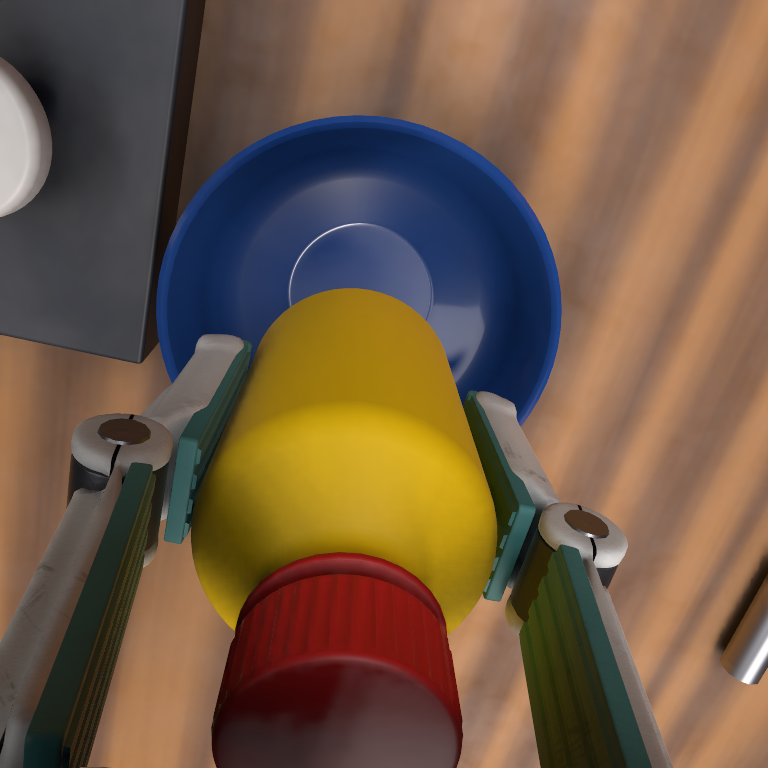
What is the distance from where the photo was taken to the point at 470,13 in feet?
0.87

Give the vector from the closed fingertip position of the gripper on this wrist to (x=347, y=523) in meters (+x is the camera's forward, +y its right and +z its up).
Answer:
(-0.059, 0.002, -0.010)

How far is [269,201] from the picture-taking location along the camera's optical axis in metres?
0.27

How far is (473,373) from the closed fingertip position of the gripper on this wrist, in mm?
137

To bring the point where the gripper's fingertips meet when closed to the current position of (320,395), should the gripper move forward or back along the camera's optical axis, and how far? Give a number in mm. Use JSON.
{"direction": "back", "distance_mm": 45}

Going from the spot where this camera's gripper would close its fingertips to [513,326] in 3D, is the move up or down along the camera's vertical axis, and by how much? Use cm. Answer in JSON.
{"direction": "up", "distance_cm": 3.7}

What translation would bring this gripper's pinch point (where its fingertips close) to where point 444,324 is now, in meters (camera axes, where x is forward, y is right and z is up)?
(0.130, 0.035, 0.039)

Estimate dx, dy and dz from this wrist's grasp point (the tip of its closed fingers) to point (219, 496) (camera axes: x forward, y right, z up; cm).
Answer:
(-5.0, -2.1, -0.7)

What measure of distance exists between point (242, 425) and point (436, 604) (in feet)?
0.16

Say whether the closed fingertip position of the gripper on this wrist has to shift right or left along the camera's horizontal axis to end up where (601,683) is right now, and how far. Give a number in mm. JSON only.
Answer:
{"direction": "right", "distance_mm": 38}

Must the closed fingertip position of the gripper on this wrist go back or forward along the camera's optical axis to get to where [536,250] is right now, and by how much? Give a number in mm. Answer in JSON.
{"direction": "forward", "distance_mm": 76}

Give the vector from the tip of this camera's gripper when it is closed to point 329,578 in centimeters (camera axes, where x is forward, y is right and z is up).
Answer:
(-7.3, 0.0, -1.5)

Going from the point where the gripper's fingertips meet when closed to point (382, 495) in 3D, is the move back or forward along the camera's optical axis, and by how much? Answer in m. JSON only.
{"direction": "back", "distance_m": 0.057}

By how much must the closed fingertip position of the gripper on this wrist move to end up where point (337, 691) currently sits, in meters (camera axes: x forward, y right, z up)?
(-0.085, 0.002, -0.026)

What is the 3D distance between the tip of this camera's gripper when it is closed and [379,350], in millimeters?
30

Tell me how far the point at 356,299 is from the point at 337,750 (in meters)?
0.12

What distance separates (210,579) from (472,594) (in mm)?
49

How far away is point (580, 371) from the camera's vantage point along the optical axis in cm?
32.4

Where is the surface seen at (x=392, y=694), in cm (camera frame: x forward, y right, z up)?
(8.8, 0.1, -4.0)

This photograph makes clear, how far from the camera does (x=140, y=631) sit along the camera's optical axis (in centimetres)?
37.5
